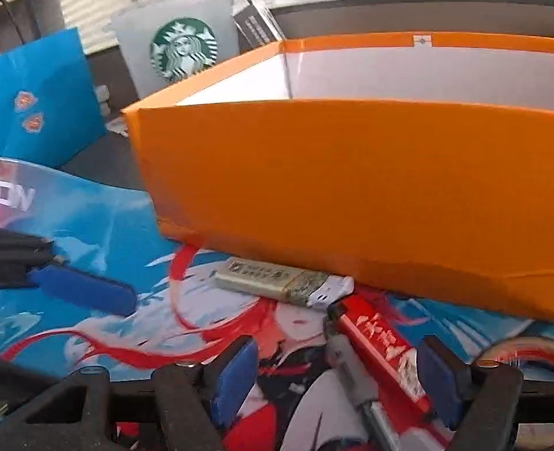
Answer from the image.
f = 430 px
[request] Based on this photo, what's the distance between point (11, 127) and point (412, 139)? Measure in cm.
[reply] I'd say 55.8 centimeters.
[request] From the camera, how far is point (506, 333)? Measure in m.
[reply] It's 0.178 meters away.
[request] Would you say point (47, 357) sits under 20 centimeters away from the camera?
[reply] No.
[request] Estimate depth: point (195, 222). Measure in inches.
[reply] Approximately 11.2 inches.
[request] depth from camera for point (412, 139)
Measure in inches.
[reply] 6.5 inches from the camera.
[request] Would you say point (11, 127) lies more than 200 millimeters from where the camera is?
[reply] Yes.
